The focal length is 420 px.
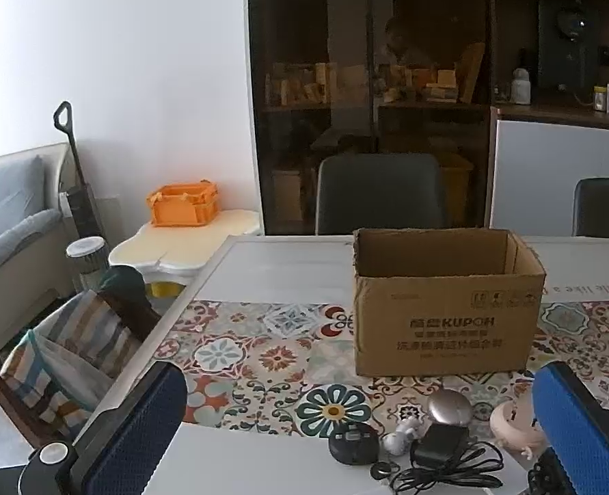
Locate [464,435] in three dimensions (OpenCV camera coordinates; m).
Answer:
(0.163, 0.199, 0.387)

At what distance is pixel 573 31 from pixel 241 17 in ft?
4.645

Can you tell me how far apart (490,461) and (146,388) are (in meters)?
0.397

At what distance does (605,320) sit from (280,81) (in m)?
1.296

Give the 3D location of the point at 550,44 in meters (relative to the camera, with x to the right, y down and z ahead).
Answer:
(0.963, -0.830, 1.333)

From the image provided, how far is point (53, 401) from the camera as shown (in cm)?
51.0

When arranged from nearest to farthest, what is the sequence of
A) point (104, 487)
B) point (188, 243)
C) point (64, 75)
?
point (104, 487) < point (188, 243) < point (64, 75)

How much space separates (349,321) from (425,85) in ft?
3.538

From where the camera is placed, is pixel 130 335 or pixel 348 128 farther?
pixel 348 128

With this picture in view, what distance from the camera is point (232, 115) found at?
1.832 metres

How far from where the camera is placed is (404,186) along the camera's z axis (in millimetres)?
1226

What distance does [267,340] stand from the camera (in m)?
0.635

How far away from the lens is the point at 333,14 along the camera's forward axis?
1296 mm

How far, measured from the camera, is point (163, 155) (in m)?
1.963

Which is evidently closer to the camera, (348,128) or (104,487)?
(104,487)

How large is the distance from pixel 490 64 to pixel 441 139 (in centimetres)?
34.4

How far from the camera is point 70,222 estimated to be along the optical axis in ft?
6.424

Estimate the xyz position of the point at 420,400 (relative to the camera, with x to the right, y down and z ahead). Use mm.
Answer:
(140, 192, 485)

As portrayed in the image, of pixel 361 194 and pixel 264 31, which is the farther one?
pixel 264 31

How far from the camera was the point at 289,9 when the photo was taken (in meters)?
1.314

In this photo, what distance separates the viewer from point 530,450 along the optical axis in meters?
0.352

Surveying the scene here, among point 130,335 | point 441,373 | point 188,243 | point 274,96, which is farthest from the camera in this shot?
point 188,243

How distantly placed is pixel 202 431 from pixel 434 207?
38.27 inches
